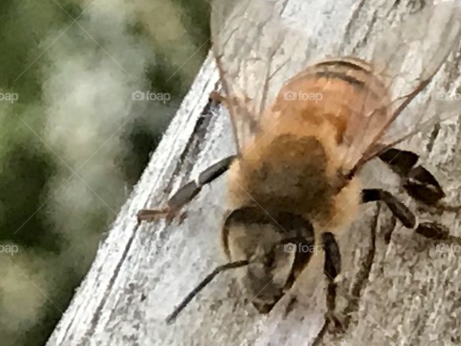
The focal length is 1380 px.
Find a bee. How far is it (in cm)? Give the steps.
Pixel: (311, 141)
Edge pixels: (250, 299), (433, 4)
Size in pixels = √((433 - 250)² + (299 - 4)²) = 347 px
Physical size ≈ 1.2 cm
Depth = focal length · physical size / size in pixels = 1380 · 1.2 / 347 = 4.8 cm
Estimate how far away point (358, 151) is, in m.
0.047
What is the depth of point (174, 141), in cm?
4.6
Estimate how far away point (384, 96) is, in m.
0.047
